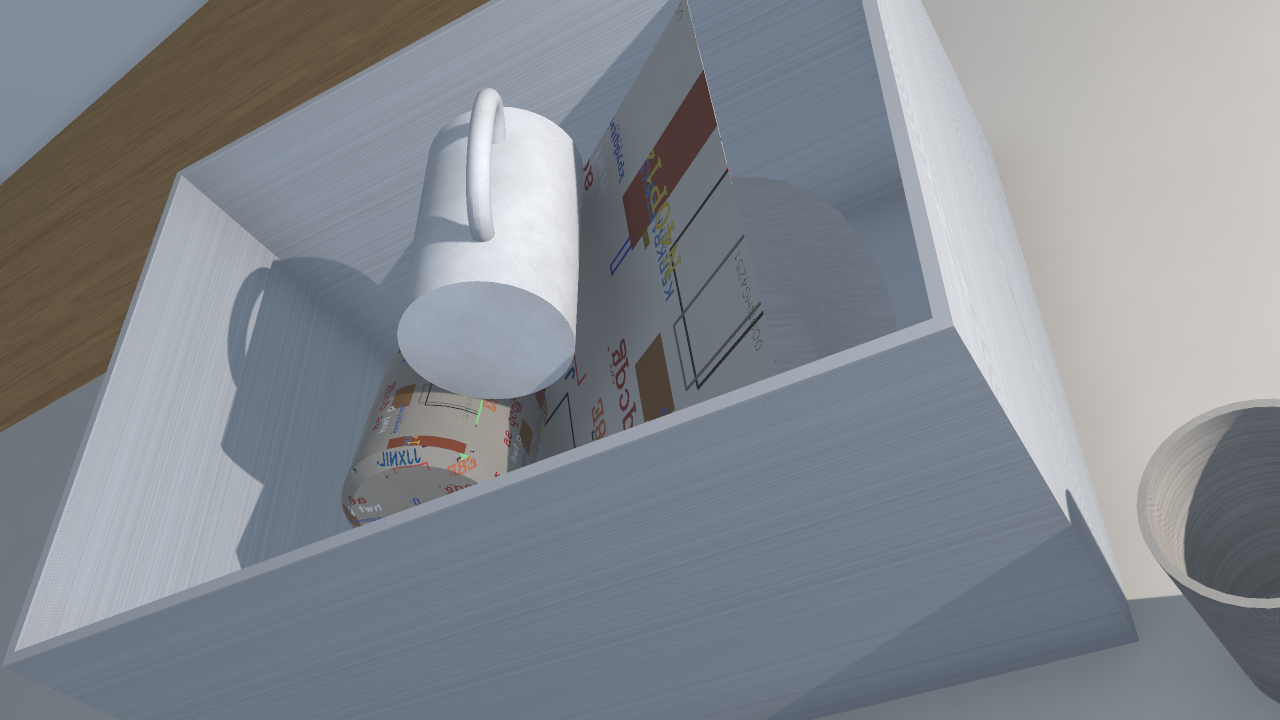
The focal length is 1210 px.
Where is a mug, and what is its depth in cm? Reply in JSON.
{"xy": [496, 257], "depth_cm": 50.1}
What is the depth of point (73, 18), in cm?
359.6
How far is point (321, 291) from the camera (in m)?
0.750
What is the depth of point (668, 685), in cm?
50.8
